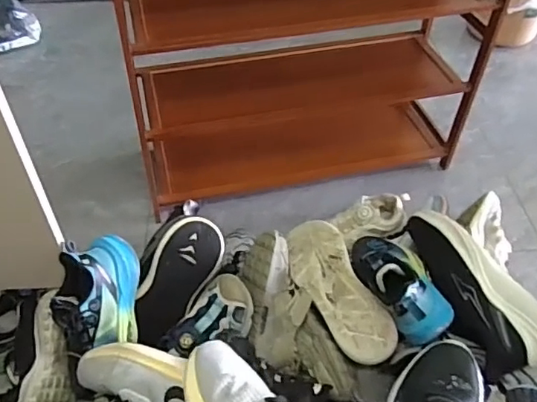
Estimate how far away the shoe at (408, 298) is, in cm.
87.2
